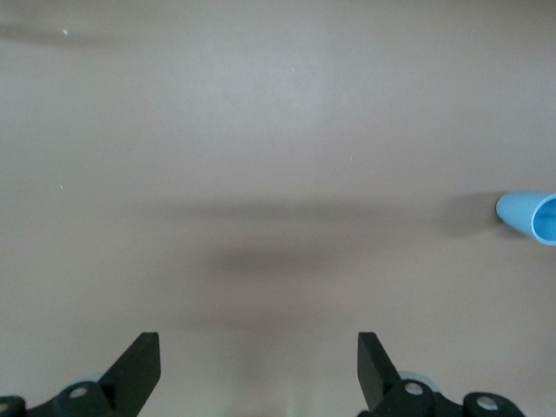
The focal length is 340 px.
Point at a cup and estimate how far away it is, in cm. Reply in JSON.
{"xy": [528, 216], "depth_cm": 52.3}
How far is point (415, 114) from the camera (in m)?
0.57
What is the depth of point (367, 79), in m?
0.55
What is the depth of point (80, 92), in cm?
54.2
